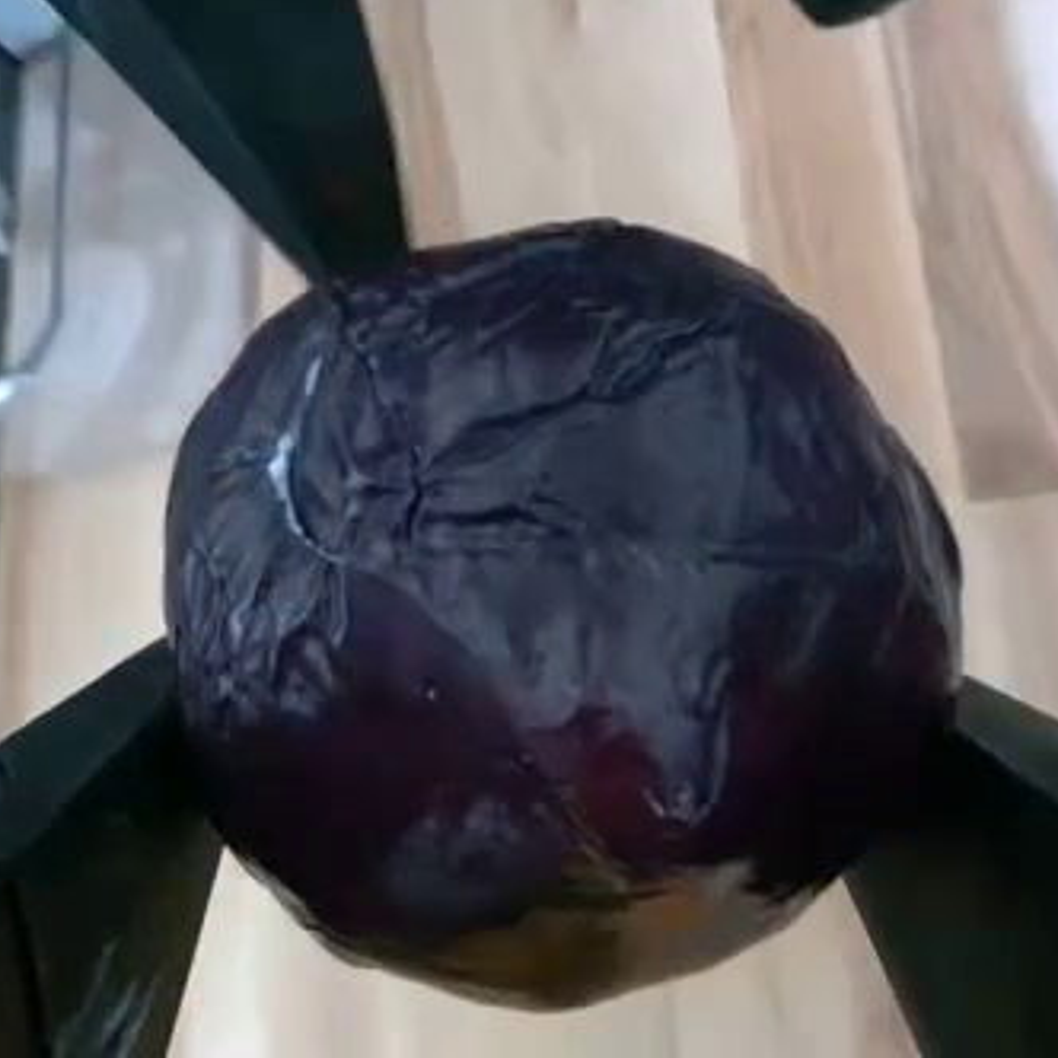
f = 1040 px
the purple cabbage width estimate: 5.8 cm.
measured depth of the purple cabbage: 6.4 cm.
